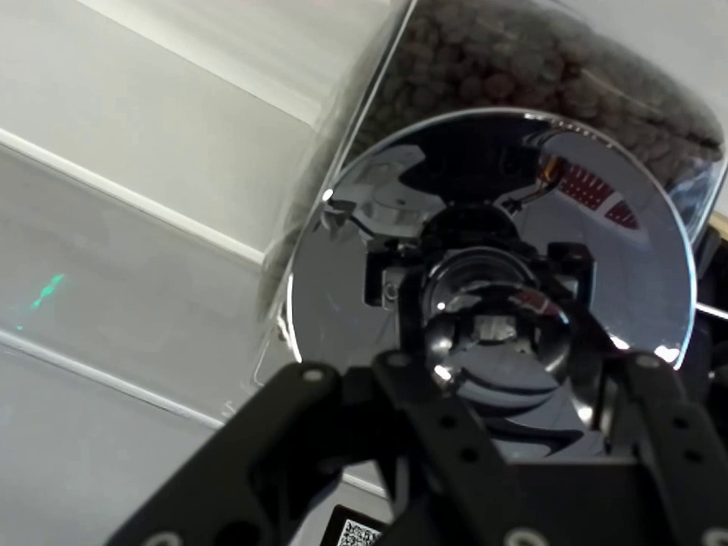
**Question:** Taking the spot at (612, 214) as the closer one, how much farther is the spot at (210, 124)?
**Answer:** Around 208 mm

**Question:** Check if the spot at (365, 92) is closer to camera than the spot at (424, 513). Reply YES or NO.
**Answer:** NO

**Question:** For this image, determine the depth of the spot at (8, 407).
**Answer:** Around 309 mm

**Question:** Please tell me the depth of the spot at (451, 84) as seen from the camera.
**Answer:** Around 183 mm

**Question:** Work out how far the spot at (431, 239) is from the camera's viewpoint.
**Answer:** Around 164 mm

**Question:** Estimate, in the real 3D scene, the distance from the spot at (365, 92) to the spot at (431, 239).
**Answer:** Around 61 mm

